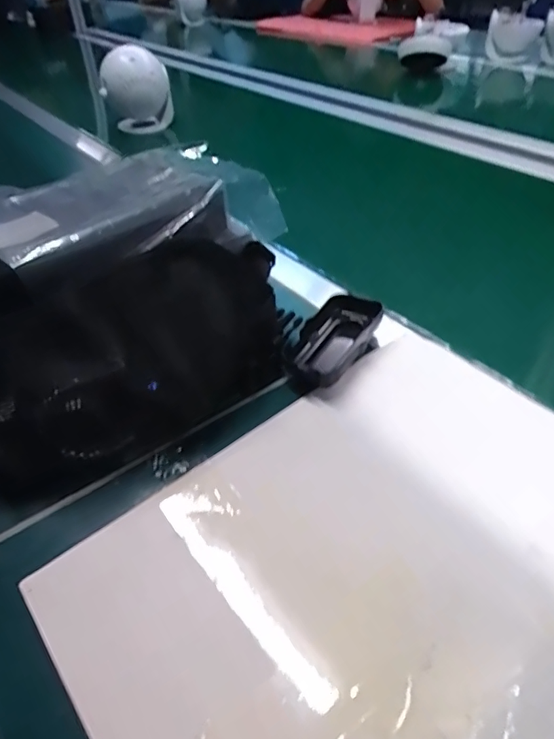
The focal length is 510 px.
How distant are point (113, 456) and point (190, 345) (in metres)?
0.100

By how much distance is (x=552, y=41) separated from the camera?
3.635ft

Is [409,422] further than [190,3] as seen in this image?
No

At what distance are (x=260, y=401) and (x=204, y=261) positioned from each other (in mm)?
128

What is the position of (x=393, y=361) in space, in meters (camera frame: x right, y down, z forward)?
(0.097, -0.007, 0.422)

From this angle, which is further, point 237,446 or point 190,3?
point 190,3

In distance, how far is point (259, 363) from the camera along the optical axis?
0.408 m

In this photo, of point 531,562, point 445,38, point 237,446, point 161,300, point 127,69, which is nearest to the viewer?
point 531,562

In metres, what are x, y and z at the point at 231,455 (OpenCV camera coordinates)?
(-0.033, 0.061, 0.362)

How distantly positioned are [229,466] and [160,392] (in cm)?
7.6

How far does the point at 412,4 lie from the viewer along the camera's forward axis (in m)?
1.472

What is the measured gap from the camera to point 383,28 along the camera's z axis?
4.928 ft

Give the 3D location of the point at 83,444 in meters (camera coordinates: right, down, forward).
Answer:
(-0.136, 0.053, 0.356)

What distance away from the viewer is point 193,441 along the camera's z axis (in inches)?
14.81

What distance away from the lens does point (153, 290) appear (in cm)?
40.4

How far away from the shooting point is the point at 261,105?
41.56 inches

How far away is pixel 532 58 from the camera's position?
44.90 inches

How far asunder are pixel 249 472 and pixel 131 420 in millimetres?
94

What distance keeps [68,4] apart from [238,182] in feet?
5.294

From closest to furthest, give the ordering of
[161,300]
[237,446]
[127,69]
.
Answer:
[237,446] → [161,300] → [127,69]

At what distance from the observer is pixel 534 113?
3.975 ft

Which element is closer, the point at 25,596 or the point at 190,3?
the point at 25,596

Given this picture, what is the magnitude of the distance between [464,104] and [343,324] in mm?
1032
